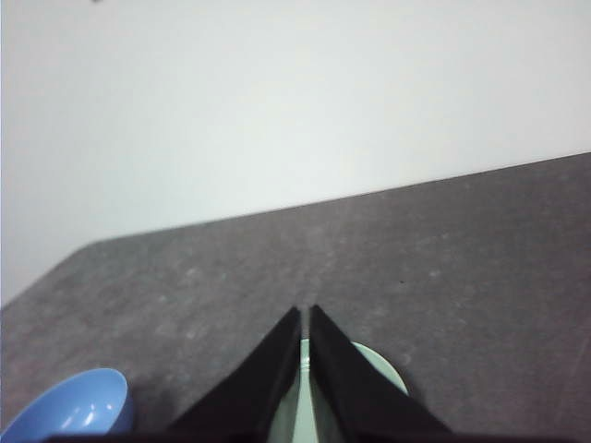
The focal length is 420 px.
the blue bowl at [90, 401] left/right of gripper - Left
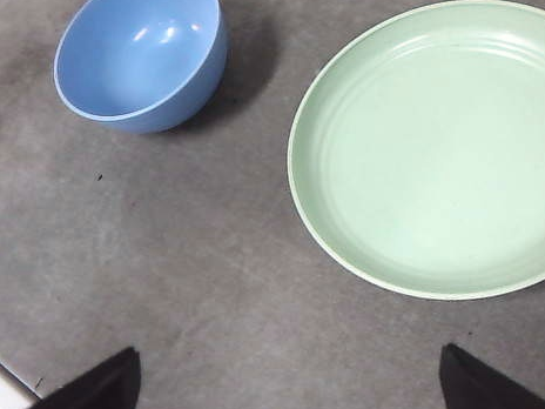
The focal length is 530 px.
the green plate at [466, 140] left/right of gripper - Right
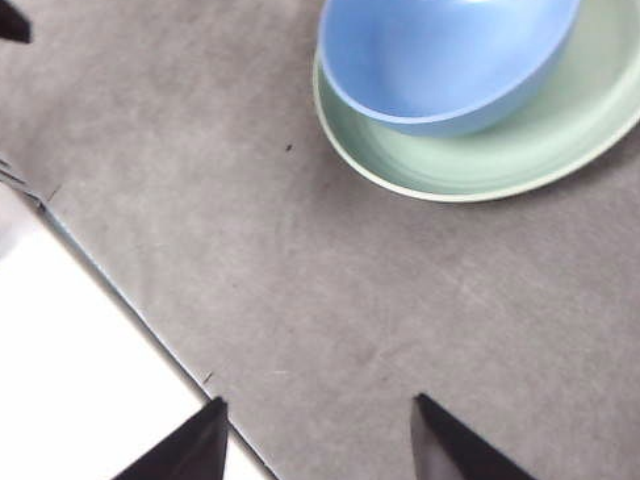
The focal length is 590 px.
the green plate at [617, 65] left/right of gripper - Right
